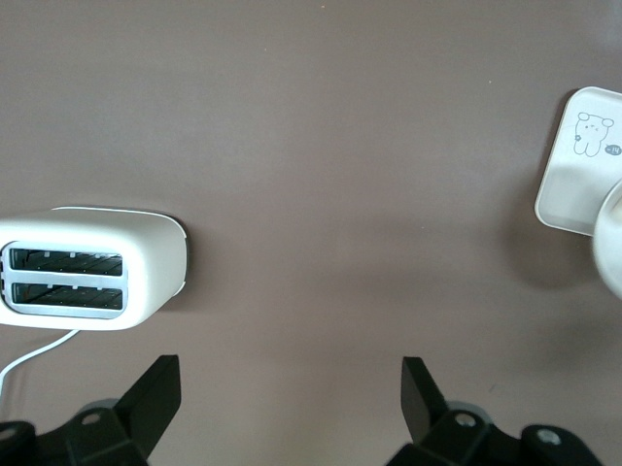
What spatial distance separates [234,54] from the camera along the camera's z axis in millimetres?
557

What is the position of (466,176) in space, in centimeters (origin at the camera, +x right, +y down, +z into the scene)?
(24.2, -9.7, 59.9)

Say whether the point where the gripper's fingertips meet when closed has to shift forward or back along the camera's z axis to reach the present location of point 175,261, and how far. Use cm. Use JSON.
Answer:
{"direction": "forward", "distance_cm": 37.6}

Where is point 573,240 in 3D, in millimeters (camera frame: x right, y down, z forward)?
(433, 5, 622)

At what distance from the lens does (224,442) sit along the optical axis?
0.652 m

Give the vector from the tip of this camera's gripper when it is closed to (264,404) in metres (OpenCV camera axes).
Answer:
(-0.074, 0.225, 0.480)

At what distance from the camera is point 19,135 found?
0.562 meters

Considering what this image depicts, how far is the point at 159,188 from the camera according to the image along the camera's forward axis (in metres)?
0.582

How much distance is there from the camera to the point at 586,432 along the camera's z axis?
2.222 feet

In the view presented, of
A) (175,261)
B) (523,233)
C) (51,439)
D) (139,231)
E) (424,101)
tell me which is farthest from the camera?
(523,233)

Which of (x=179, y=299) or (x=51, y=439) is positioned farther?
(x=179, y=299)

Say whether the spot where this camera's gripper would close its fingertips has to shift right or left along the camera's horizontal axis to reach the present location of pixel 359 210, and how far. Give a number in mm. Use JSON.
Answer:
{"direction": "right", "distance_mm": 82}

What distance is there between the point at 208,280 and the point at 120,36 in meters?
0.386

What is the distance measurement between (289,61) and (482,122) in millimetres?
314

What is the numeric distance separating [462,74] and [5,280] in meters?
0.681

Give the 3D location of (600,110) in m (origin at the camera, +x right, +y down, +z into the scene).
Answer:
(0.448, -0.199, 0.585)

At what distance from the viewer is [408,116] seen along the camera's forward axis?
58.1 cm

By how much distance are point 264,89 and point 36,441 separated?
542 millimetres

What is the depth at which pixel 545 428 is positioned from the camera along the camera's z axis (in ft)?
0.328

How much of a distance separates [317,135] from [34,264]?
42.1 cm

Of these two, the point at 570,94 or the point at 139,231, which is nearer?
the point at 139,231

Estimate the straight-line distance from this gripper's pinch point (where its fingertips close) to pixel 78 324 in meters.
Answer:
0.408

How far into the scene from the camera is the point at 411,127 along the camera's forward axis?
0.584 metres

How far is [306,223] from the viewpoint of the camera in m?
0.600

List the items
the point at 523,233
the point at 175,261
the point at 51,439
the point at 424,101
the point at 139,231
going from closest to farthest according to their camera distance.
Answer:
the point at 51,439 < the point at 139,231 < the point at 175,261 < the point at 424,101 < the point at 523,233

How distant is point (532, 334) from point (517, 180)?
26.7cm
